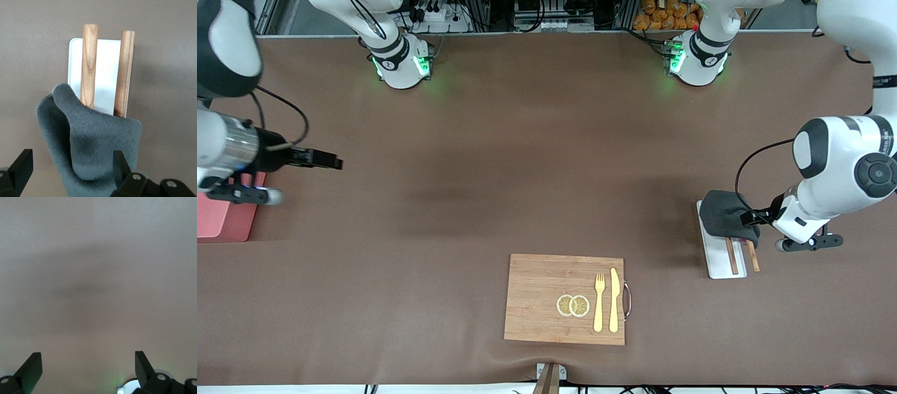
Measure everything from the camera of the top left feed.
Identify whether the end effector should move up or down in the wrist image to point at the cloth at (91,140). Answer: Up
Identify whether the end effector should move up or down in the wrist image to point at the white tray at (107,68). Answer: Up
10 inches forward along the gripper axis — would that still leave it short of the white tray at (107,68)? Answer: No
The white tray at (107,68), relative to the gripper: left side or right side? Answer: Right
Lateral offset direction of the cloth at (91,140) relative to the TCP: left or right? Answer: Right
